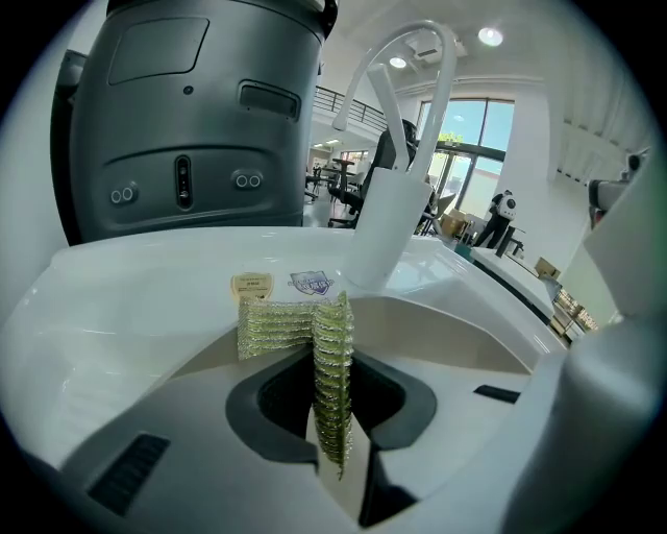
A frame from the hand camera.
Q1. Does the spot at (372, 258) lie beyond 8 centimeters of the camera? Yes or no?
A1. Yes.

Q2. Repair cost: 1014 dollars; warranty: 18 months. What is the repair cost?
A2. The repair cost is 1014 dollars.

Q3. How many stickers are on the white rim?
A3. Two stickers

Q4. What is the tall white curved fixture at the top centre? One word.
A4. Faucet

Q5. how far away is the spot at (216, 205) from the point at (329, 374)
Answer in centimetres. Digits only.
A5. 31.3

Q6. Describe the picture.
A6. A fisheye view shows a shiny gold-green ribbed item by a gripper in front of a white sink, with a large dark grey machine and a bright room with tall windows behind.

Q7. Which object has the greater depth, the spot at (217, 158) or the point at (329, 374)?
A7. spot at (217, 158)

